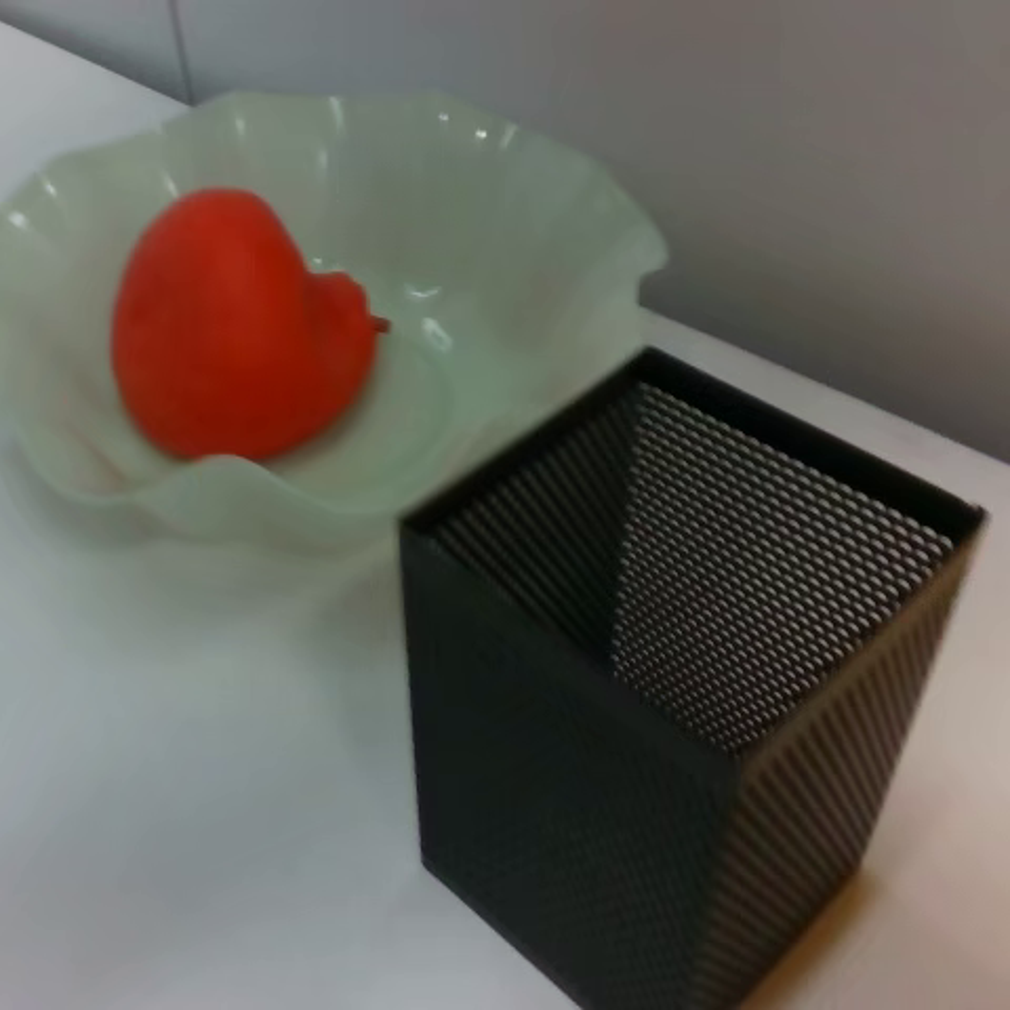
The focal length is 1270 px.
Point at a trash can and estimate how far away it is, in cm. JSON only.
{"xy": [676, 611], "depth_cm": 28.7}
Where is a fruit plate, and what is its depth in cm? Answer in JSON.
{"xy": [493, 243], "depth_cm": 43.5}
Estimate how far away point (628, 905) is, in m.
0.231
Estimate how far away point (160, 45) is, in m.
0.597
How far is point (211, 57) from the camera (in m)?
0.575
